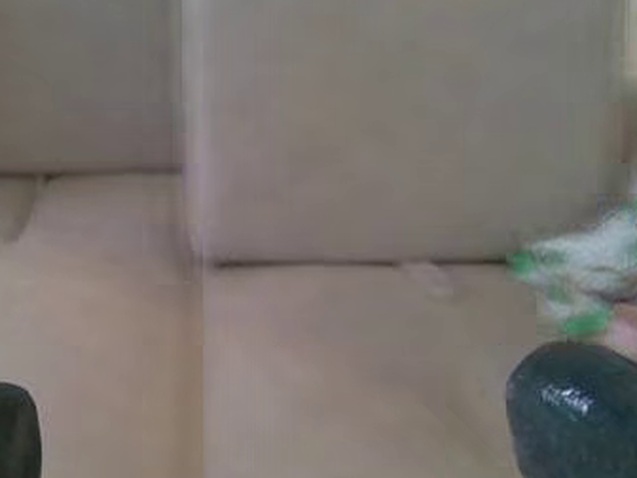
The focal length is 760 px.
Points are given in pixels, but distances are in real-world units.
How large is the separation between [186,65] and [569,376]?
3.033 ft

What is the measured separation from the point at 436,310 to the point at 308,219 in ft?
0.65

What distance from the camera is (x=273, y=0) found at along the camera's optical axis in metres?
0.95

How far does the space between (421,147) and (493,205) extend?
122 millimetres

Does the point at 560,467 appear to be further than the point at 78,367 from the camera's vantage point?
No

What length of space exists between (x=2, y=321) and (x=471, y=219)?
59.6 cm

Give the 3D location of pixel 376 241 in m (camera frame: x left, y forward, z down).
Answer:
(-0.071, 1.011, 0.006)

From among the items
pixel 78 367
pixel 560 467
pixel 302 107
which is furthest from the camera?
pixel 302 107

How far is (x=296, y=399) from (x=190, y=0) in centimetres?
50.6

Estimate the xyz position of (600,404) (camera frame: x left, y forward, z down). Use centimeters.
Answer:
(-3.0, 8.7, 1.8)

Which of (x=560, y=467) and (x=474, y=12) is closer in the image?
(x=560, y=467)

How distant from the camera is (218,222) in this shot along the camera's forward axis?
97.5 centimetres

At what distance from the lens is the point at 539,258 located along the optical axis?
3.322ft

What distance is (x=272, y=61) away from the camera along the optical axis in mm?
958

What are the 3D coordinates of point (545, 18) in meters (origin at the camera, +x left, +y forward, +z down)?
(-0.271, 1.011, -0.267)

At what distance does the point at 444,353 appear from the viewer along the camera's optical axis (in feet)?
2.85

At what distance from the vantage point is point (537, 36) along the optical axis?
101.0cm

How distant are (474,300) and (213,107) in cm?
39.7

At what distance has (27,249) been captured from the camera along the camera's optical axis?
39.54 inches

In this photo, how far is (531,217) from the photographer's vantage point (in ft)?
3.39

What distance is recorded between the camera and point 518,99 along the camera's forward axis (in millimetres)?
1012

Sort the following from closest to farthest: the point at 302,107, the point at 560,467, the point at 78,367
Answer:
1. the point at 560,467
2. the point at 78,367
3. the point at 302,107

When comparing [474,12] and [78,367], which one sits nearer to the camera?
[78,367]
